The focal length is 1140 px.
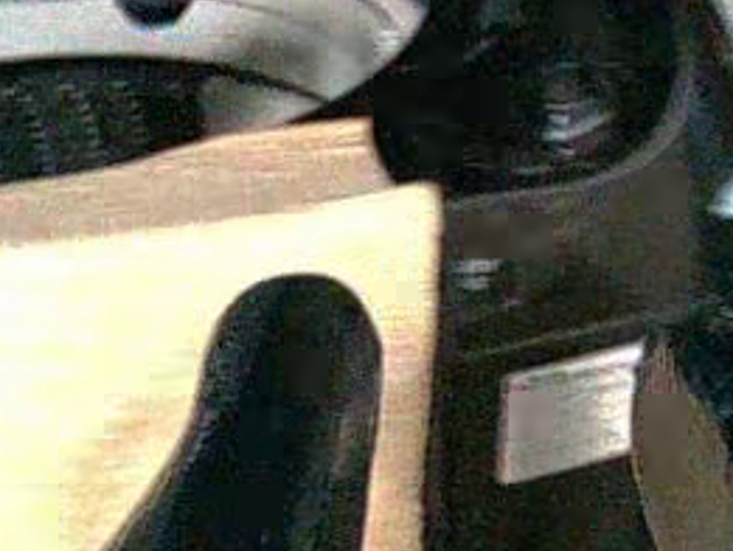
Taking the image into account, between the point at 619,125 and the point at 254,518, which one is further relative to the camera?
the point at 619,125

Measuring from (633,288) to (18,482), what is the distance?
0.188 m

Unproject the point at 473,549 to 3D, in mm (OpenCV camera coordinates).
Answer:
(36, 91, 384)

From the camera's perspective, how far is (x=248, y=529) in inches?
2.68

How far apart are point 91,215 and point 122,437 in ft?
0.209

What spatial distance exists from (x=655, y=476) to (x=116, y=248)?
0.741ft

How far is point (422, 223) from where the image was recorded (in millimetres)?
317

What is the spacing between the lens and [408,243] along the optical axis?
0.317 m

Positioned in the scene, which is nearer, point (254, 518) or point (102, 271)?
point (254, 518)

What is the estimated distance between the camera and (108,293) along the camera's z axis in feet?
1.010

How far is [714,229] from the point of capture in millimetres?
341

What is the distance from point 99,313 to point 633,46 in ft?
0.606

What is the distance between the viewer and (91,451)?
1.084ft

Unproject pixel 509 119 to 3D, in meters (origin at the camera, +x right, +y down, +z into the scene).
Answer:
(0.046, -0.050, 0.364)

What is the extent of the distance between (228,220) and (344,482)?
0.234 meters

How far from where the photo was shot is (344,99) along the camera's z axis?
0.427 meters

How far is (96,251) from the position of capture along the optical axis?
1.002 feet

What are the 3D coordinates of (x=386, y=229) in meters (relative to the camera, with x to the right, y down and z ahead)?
(0.005, -0.013, 0.315)

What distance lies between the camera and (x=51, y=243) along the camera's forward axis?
307mm

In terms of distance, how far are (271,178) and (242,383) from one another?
275 mm
